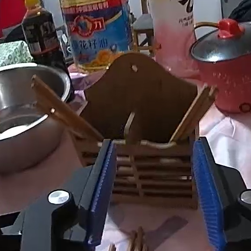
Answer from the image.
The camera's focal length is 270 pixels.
Query: Camera distance of the red pot @ (x=242, y=69)?
A. 872 mm B. 399 mm C. 590 mm
Result: B
Query: Give me the range from the camera to the wooden slatted utensil holder @ (x=150, y=131).
A. 571 mm B. 340 mm C. 202 mm D. 120 mm
Result: B
Query: Guess how far the point at (x=148, y=79) is from the lens.
A. 310 mm B. 575 mm
Result: A
Query: I'd like the distance from the camera to the point at (x=41, y=147).
A. 253 mm B. 450 mm C. 799 mm D. 1420 mm
Result: B
Query: For this image, determine the depth of the point at (x=5, y=62).
A. 5716 mm B. 973 mm C. 3168 mm D. 1756 mm
Result: D
Query: How far would I have to move to get from the wooden slatted utensil holder @ (x=150, y=131) to the red pot @ (x=242, y=69) in a straight line?
A. 192 mm B. 300 mm
Result: A
